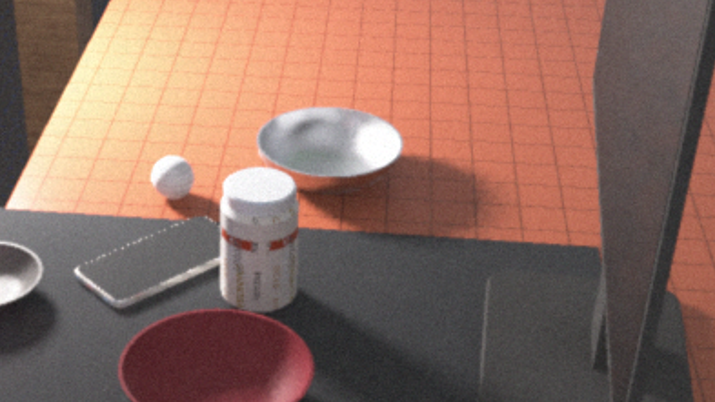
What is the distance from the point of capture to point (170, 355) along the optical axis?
1.08m

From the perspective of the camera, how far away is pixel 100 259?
3.959ft

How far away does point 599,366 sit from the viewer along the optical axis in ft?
3.61

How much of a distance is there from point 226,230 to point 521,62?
62.5 cm

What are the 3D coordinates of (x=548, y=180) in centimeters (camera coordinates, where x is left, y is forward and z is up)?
(-19.6, 138.8, 2.0)

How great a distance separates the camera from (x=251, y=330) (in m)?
1.10

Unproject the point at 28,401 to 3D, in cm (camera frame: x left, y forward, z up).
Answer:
(26.4, 104.1, -16.0)

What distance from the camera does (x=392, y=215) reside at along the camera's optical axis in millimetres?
1315

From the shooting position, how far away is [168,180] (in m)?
1.29

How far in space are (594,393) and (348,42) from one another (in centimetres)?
71.7

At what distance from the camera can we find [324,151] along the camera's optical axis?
1.41 metres

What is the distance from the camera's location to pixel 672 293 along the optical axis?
1202 mm

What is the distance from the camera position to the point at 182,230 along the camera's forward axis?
1.26m

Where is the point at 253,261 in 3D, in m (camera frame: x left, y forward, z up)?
(0.089, 1.126, -0.051)
